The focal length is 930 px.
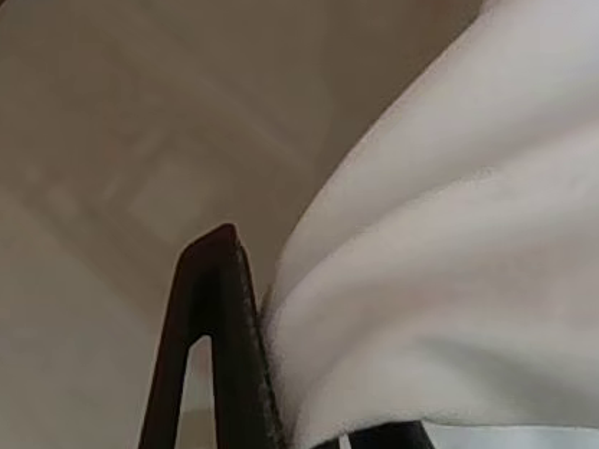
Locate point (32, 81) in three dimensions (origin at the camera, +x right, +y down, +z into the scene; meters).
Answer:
(-0.318, -0.168, 1.095)

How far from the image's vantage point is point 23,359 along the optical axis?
1.038 meters

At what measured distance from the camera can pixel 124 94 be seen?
3.440 ft

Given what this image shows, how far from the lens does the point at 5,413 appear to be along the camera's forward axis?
103.0 centimetres

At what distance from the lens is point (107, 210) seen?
3.354 ft

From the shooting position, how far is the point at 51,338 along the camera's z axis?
102.5 centimetres

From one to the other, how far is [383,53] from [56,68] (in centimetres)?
38.7

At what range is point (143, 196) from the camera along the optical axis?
3.316ft

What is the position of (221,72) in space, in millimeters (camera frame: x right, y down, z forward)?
(-88, -160, 1014)

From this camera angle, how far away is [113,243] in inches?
39.75

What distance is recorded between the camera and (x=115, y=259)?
100.4 centimetres

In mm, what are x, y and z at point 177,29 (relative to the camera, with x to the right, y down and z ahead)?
(-138, -213, 1044)

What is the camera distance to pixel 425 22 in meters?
0.958
